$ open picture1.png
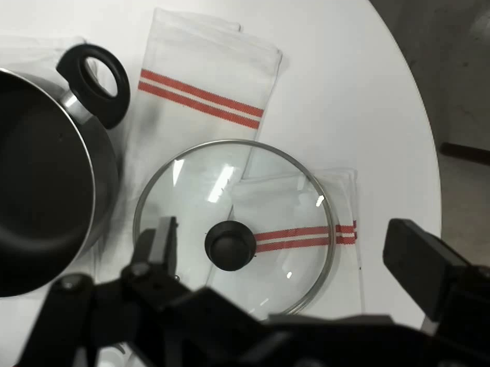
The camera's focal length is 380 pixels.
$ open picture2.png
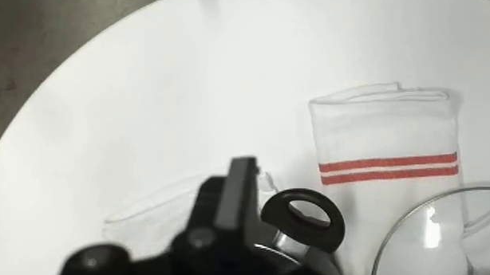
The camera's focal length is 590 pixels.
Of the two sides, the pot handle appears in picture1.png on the left.
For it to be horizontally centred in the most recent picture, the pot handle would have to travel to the left.
